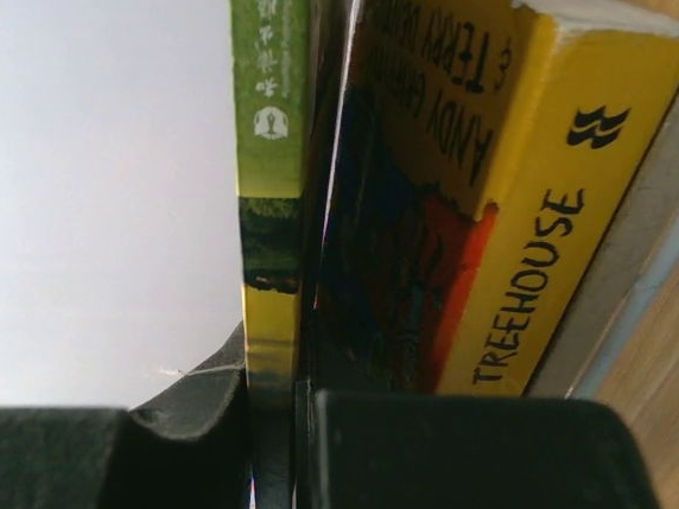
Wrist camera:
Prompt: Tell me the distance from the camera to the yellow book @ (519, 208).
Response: 85 mm

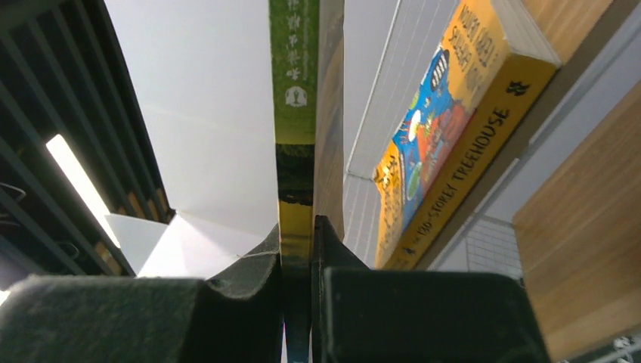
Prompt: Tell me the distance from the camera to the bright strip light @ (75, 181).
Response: 2104 mm

